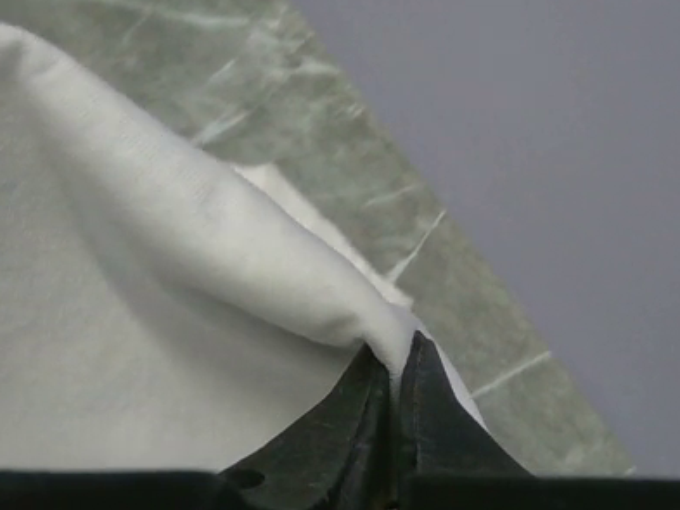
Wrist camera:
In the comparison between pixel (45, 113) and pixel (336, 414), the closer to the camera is pixel (336, 414).
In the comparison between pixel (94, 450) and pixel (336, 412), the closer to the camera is pixel (336, 412).
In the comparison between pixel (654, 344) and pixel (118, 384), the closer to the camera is pixel (118, 384).
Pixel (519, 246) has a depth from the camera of 0.320 meters.
